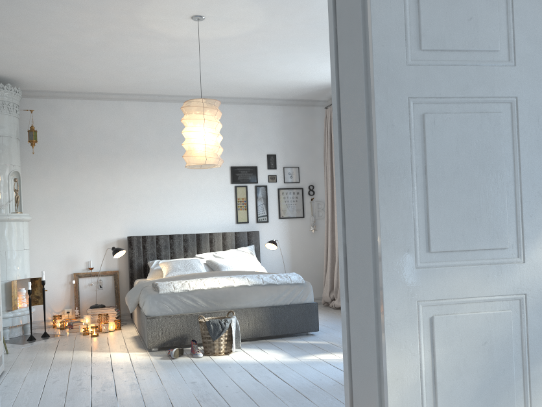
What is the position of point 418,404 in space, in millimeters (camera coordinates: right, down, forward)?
(517, 702, 1978)

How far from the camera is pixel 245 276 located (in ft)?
18.3

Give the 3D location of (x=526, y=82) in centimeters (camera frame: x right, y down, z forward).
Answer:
(94, -44, 210)

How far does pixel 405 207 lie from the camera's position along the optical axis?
2009 mm

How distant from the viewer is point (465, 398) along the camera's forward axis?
6.58ft

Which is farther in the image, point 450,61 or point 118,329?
point 118,329

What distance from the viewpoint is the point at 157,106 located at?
293 inches

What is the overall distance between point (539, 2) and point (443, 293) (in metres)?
1.13

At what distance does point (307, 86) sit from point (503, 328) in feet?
18.1

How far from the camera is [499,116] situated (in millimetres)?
2079

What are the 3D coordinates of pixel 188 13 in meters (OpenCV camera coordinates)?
(-0.66, -1.53, 4.72)

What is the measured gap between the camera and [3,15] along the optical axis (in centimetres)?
465

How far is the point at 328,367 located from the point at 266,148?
4.11 meters

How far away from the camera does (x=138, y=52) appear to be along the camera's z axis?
5.66 m

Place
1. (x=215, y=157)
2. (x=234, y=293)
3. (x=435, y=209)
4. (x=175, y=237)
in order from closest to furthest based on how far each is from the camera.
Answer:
(x=435, y=209), (x=215, y=157), (x=234, y=293), (x=175, y=237)

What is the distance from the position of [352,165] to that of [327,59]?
13.6 feet

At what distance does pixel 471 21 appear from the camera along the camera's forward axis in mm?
2082

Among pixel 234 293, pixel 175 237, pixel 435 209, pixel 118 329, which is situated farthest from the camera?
pixel 175 237

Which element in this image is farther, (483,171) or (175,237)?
(175,237)

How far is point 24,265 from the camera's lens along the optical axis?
249 inches

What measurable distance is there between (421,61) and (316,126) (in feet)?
19.9

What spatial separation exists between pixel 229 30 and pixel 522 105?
350 cm

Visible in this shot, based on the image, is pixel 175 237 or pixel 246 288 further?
pixel 175 237
